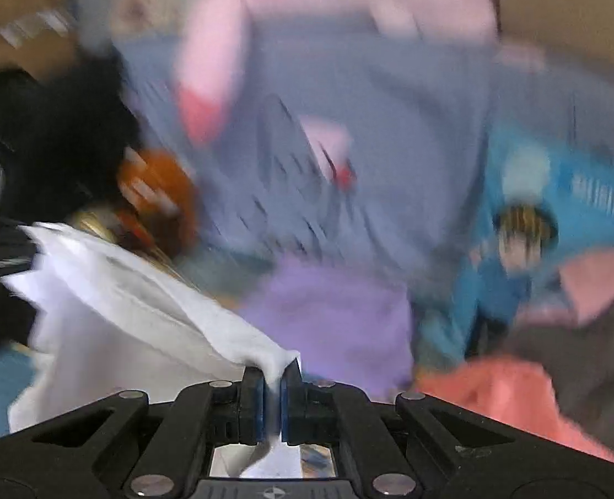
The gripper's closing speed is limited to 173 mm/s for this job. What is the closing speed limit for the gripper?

173 mm/s

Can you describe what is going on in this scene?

A black gripper is at the bottom of the view, with a piece of white fabric at its jaws. Behind it is a blurry clutter of soft, colorful items, including purple, coral and blue ones. A bright blue item on the right has a cartoon character printed on it.

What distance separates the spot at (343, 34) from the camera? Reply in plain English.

Depth: 27.0 in.

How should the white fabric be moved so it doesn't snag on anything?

Lift it slowly, keeping it clear of the clutter.

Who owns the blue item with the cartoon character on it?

Can't tell from the photo.

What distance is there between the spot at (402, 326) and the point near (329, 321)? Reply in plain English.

Roughly 4.3 in.

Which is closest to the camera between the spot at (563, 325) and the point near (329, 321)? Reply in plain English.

The spot at (563, 325), I think.

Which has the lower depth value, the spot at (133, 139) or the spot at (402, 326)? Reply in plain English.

the spot at (402, 326)

